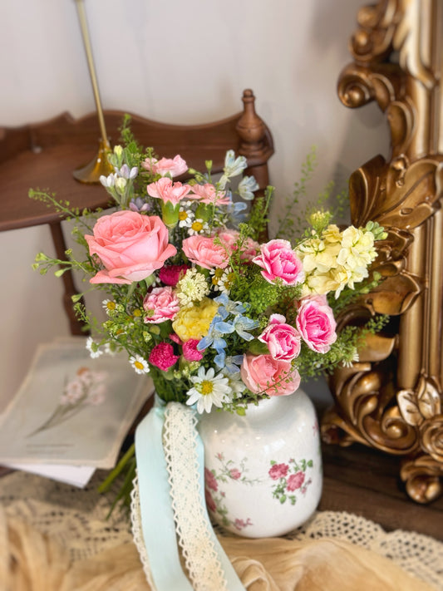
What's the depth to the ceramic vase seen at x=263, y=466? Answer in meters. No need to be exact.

0.86 metres

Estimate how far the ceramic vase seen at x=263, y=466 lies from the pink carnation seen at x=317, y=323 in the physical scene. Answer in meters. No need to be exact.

0.17 metres

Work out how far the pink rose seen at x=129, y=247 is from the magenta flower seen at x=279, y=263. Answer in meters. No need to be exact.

0.12 metres

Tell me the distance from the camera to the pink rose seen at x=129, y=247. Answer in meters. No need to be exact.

0.75 metres

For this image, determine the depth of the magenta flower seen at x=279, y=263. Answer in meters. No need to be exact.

0.75 metres

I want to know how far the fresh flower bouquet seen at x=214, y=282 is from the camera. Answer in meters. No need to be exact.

0.80 metres

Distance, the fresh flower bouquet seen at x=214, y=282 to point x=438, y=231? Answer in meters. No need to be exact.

0.21 metres

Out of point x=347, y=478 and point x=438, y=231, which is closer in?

point x=438, y=231

